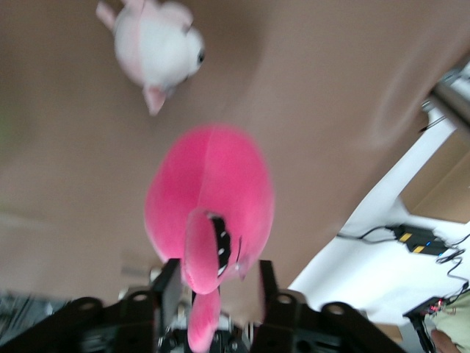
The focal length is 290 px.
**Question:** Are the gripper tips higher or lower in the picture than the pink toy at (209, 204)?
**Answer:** lower

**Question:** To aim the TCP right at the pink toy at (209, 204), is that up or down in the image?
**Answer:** up

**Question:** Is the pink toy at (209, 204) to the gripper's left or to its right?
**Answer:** left

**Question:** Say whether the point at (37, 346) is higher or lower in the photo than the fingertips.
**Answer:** lower

